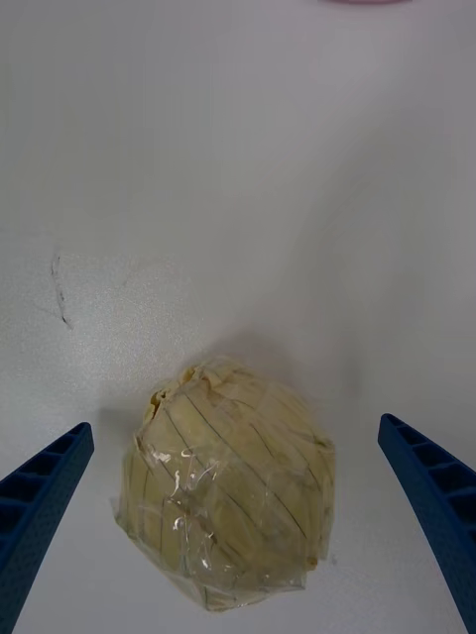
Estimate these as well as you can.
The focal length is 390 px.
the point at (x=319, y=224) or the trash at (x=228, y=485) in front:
The trash at (x=228, y=485).
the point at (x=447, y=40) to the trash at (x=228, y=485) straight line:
16.8cm.
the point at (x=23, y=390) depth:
14.7cm.
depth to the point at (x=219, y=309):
14.6cm.
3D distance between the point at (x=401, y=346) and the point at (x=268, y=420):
7.4cm.
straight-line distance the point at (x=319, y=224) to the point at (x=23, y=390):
12.8cm.
